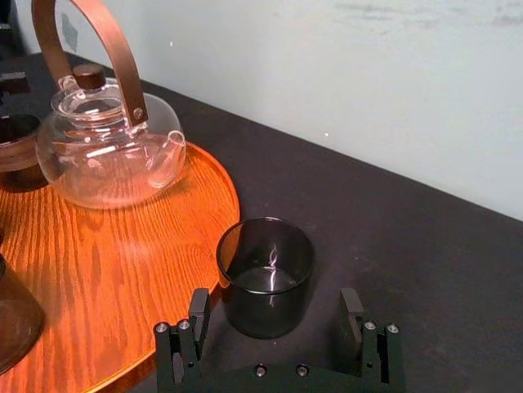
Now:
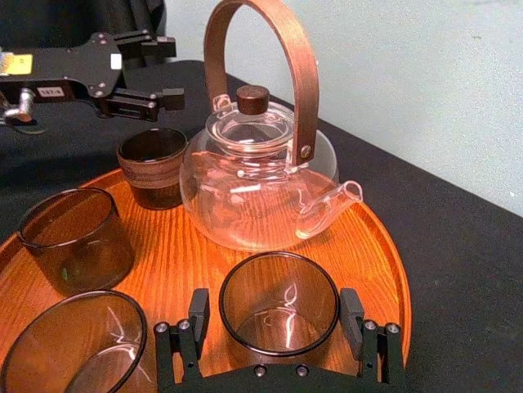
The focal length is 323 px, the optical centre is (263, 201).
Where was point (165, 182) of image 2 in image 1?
[26, 163]
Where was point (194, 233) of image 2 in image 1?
[63, 205]
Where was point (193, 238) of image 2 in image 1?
[62, 209]
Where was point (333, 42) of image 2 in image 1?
[177, 23]
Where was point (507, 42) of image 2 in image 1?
[292, 18]
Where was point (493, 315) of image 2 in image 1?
[303, 217]
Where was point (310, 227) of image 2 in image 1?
[162, 177]
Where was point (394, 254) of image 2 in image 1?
[233, 188]
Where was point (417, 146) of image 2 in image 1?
[259, 106]
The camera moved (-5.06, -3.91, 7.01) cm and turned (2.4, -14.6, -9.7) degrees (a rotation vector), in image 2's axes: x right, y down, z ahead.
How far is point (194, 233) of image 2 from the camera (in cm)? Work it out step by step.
Same point in image 1: (63, 205)
Lens distortion: small
Corrected for the turn = (63, 205) rotated by (-2.4, 14.6, 9.7) degrees = (164, 194)
Disparity in y = 194 - 233 = -39 px
Pixels from centre = 194 - 201 = -7 px
Depth = (focal length * move down - pixels from centre * move ahead) / disparity = (323 * (-3.91) - (-7) * 7.01) / (-39) = (-1262.93 - (-49.07)) / (-39) = -1213.86 / (-39) = 31.1 cm
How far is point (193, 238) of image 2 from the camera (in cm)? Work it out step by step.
Same point in image 1: (62, 209)
Lens distortion: small
Corrected for the turn = (62, 209) rotated by (-2.4, 14.6, 9.7) degrees = (162, 197)
Disparity in y = 197 - 238 = -41 px
Pixels from centre = 197 - 201 = -4 px
Depth = (focal length * move down - pixels from centre * move ahead) / disparity = (323 * (-3.91) - (-4) * 7.01) / (-41) = (-1262.93 - (-28.04)) / (-41) = -1234.89 / (-41) = 30.1 cm
